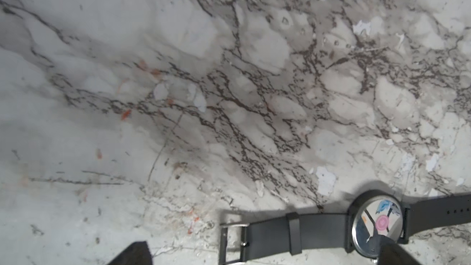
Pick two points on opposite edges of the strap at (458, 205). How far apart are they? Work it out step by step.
Physical size ≈ 2.1 cm
Edges: (457, 195), (462, 223)
Apparent size = √((462 - 457)² + (223 - 195)²) = 28 px
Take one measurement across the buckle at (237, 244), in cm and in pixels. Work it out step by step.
Physical size ≈ 1.5 cm
Edges: (220, 244), (247, 245)
Apparent size = √((247 - 220)² + (245 - 244)²) = 27 px
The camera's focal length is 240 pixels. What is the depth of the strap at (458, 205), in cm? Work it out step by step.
Depth = focal length × physical size / apparent size = 240 × 2.1 / 28 = 18.0 cm
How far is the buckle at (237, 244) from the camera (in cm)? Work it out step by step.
Depth = focal length × physical size / apparent size = 240 × 1.5 / 27 = 13.3 cm
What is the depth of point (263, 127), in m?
0.139
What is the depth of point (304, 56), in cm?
14.1
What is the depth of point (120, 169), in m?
0.122
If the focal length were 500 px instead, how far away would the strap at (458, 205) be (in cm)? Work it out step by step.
Depth = focal length × physical size / apparent size = 500 × 2.1 / 28 = 37.5 cm
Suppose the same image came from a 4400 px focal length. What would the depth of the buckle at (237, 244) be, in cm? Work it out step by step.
Depth = focal length × physical size / apparent size = 4400 × 1.5 / 27 = 244.4 cm
